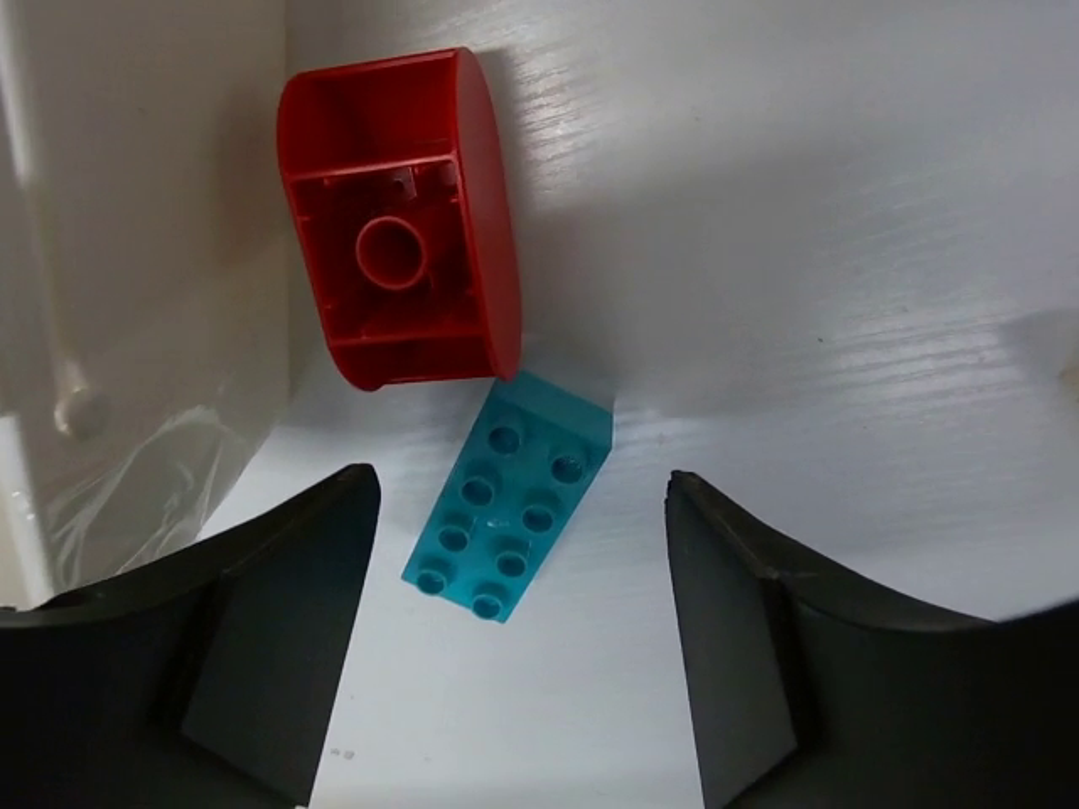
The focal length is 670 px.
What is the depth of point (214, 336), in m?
0.136
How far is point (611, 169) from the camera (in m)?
0.145
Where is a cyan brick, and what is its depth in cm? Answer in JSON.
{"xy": [509, 498], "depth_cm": 16.2}
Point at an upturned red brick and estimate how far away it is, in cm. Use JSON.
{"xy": [397, 219], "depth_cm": 11.5}
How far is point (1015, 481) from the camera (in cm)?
16.6
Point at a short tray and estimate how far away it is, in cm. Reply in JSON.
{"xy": [135, 253], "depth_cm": 10.6}
